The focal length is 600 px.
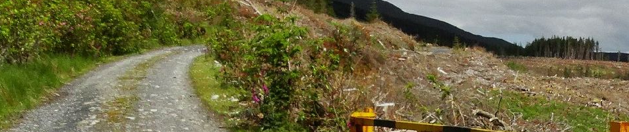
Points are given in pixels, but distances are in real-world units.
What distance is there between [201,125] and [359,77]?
122 inches

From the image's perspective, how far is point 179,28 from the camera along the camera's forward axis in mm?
31650

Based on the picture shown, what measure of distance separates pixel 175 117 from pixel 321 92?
9.67 feet

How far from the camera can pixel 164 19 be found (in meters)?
30.2

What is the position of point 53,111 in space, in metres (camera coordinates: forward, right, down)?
(11.54, -4.74, 0.84)

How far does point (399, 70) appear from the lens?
66.5 feet

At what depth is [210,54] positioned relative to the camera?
20.1 m

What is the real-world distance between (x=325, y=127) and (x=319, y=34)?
46.5 feet

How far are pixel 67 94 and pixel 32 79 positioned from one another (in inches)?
28.9

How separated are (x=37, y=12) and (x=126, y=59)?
15.0 ft

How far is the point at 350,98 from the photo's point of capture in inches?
406

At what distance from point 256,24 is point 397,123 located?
4355mm

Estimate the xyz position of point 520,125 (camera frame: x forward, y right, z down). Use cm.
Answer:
(1564, 550, 160)

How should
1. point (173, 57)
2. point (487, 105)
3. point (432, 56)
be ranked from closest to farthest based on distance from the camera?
point (487, 105) → point (173, 57) → point (432, 56)

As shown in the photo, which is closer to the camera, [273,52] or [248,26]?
[273,52]

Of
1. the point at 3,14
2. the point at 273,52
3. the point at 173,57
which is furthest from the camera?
the point at 173,57

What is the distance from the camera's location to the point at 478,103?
1763 centimetres

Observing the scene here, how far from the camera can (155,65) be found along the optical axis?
1878 centimetres

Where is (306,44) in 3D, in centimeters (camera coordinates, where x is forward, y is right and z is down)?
(1072, -12, -38)

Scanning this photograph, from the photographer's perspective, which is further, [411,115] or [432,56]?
[432,56]

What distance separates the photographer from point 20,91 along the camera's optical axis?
40.0 feet

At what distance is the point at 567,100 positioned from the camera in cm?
2725

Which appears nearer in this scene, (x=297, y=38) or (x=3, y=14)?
(x=297, y=38)
